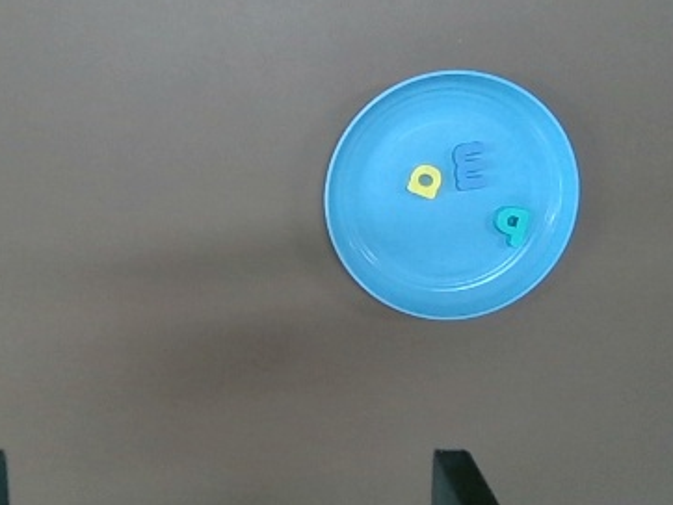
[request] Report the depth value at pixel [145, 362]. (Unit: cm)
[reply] 60
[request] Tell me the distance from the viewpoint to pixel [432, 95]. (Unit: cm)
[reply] 56
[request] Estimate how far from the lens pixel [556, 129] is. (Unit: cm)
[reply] 56
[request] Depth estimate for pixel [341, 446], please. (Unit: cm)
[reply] 63
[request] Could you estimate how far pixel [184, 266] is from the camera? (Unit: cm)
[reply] 58
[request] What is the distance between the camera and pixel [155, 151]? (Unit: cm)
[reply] 56
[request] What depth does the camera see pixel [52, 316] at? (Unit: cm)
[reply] 59
